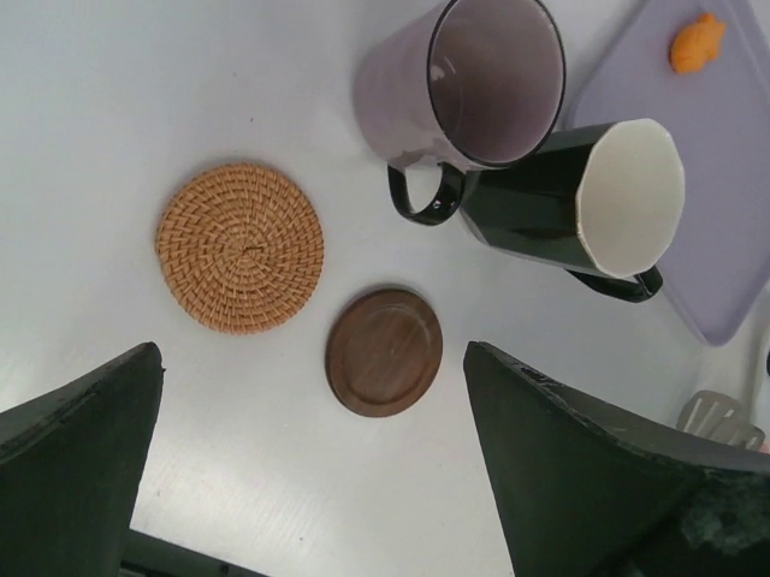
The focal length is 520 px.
In this gripper-camera view, which is closer to the fingertips: the woven coaster at (240, 237) or the dark wooden coaster at (385, 341)?
Answer: The woven coaster
Seen in the photo, is the mauve mug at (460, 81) positioned left or right of the woven coaster at (240, 237)?
Answer: Right
Does moving the gripper forward 0.6 meters result in the fingertips stopping short of the mauve mug?
Answer: No
With the mauve mug as the fixed target, is the dark wooden coaster at (385, 341) moved down or up in the image?
Answer: Up
